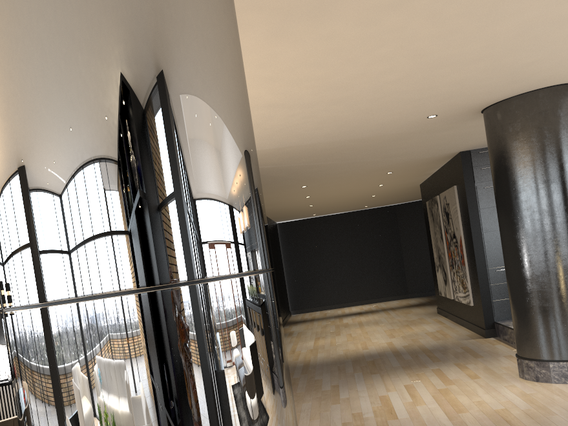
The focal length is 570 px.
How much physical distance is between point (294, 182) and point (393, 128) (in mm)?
3047

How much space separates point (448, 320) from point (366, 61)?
25.5 feet

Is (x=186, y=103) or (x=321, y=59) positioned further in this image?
(x=321, y=59)

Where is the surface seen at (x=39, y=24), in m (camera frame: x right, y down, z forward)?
(-0.38, -0.29, 0.91)

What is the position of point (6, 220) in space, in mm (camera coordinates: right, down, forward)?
(-461, 13, 954)

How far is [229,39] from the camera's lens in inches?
44.9

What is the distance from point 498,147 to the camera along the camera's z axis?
18.6 feet

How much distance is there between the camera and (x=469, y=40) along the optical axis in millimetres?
3796

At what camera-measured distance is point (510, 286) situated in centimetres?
567

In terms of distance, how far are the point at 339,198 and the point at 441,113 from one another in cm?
681

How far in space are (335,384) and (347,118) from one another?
3.13 meters

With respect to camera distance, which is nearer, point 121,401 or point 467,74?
point 121,401

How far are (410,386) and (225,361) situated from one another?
18.0 feet

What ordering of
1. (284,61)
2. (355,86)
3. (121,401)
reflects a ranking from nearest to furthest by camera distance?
(121,401), (284,61), (355,86)

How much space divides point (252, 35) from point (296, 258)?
1367 centimetres

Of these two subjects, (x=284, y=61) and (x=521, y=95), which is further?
(x=521, y=95)

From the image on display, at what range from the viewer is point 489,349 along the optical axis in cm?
731

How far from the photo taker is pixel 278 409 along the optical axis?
1041 mm

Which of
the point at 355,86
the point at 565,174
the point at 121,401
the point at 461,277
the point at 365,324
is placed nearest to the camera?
the point at 121,401

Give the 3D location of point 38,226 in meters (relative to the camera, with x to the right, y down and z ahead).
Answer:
(-0.39, 0.02, 0.91)

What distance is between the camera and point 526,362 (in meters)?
5.51

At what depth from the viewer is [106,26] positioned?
3.01 ft

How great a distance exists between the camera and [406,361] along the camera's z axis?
7.36 meters
